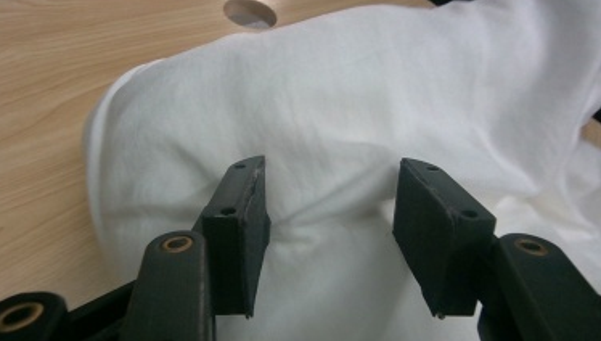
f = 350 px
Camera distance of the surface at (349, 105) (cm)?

12.3 cm.

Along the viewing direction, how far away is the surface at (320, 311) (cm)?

9.9 cm.

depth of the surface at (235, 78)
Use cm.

12.9 cm.

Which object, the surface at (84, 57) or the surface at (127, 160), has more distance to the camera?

The surface at (84, 57).

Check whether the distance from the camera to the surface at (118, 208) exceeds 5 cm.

Yes.

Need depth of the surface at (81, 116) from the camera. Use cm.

21.4 cm.

